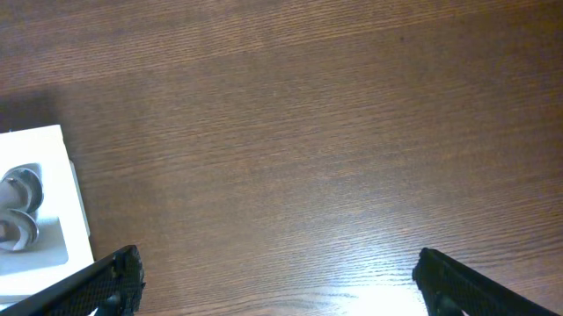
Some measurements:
Is the metal utensil located at x=18, y=225 found on the right side of the jaws from the camera's view? Write 1 for yes and 0 for no.
0
Still short of the metal utensil located at x=18, y=225 after the jaws advance 7 cm straight ahead? Write 1 for yes and 0 for no.
1
